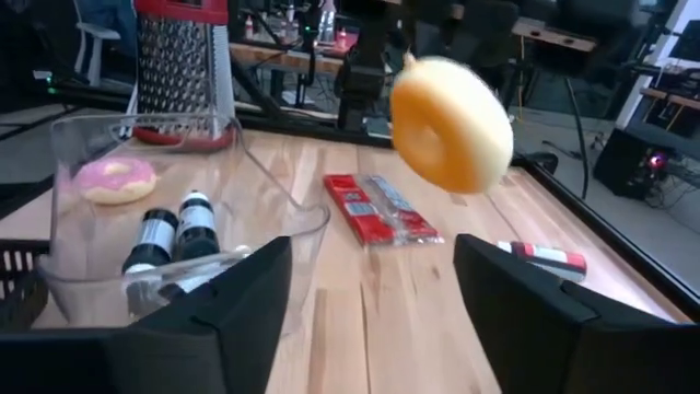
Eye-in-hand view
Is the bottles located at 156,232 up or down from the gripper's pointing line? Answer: down
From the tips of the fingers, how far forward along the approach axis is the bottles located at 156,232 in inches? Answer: 7.3
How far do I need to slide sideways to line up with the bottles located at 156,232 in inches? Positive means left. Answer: 7.1
